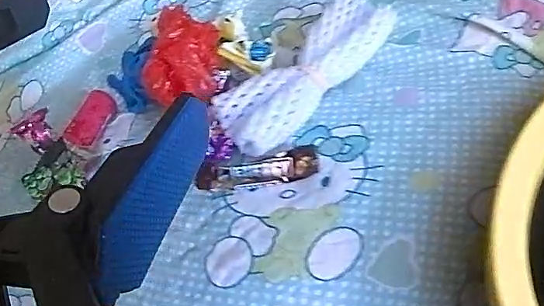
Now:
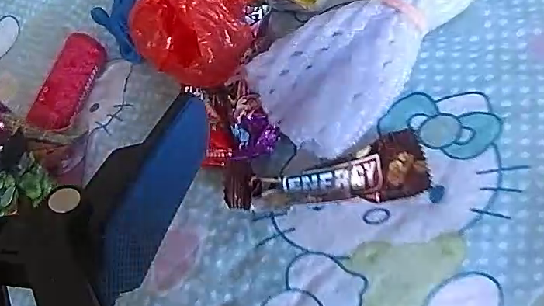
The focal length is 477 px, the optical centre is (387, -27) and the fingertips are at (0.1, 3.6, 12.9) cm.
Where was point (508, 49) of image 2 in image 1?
[380, 99]
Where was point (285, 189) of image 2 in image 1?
[232, 175]
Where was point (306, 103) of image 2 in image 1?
[245, 124]
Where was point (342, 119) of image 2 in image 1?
[266, 131]
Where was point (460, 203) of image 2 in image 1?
[339, 187]
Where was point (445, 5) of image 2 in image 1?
[337, 71]
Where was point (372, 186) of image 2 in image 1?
[285, 175]
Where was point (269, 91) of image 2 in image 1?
[225, 116]
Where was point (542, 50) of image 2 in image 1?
[401, 99]
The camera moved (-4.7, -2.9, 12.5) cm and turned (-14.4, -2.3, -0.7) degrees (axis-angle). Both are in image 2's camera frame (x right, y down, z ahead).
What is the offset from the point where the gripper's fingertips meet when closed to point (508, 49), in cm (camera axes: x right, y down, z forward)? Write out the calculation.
Match in image 1: (380, 99)
Lens distortion: small
Corrected for the turn = (380, 99) rotated by (14.4, 2.3, 0.7) degrees = (398, -24)
Parallax in x = 398 - 508 = -110 px
Pixels from centre = 398 - 387 = 11 px
Depth = (focal length * move right - pixels from centre * move ahead) / parallax = (477 * (-4.7) - 11 * 12.5) / (-110) = (-2241.9 - 137.5) / (-110) = -2379.4 / (-110) = 21.6 cm
Right of the camera: about 5.6 cm
Down from the camera: about 3.6 cm
Offset = (right, down, depth) - fingertips = (5.6, 3.6, 21.6) - (0.1, 3.6, 12.9) = (5.5, 0.0, 8.7) cm
Would the fingertips close on that exact spot? no
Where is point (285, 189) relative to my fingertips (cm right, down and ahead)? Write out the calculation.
Match in image 1: (232, 175)
Lens distortion: too large to triangulate
Depth by eye: about 16.5 cm
Right of the camera: about -3.9 cm
Down from the camera: about 8.2 cm
Offset = (right, down, depth) - fingertips = (-3.9, 8.2, 16.5) - (0.1, 3.6, 12.9) = (-4.0, 4.6, 3.6) cm
Would the fingertips close on that exact spot? no
